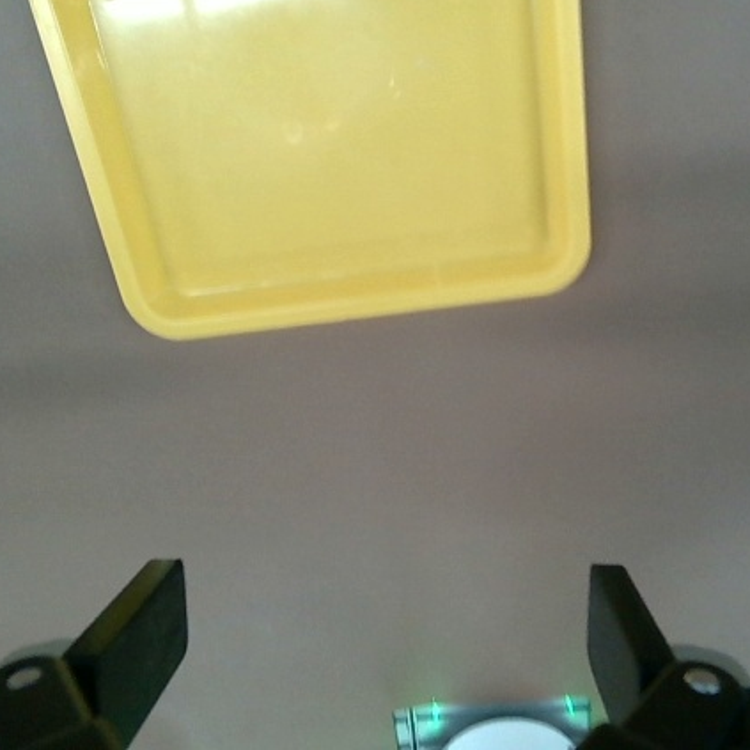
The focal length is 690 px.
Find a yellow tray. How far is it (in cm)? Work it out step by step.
Position in the image: (328, 110)
Edge pixels: (72, 139), (582, 76)
Apparent span = √((582 − 72)² + (139 − 76)²) = 514 px
Real span ≈ 33.3 cm
Distance = focal length × real span / apparent span = 690 × 33.3 / 514 = 44.7 cm
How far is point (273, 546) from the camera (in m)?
0.599
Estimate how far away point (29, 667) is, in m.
0.107
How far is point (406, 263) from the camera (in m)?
0.509
